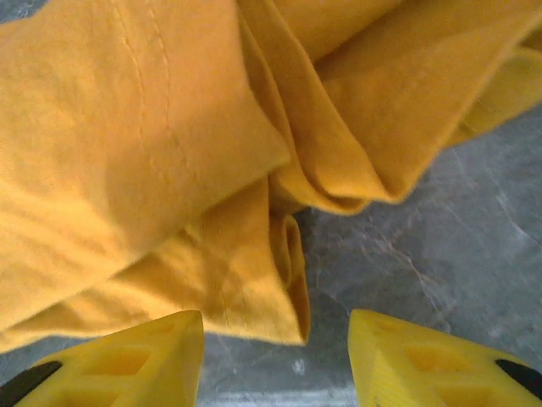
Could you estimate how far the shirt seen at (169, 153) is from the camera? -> roughly 6.0 cm
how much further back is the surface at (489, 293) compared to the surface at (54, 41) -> roughly 2.7 cm
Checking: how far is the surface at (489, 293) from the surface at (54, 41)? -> roughly 11.9 cm
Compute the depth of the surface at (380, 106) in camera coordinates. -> roughly 7.9 cm
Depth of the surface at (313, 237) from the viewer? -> roughly 10.4 cm
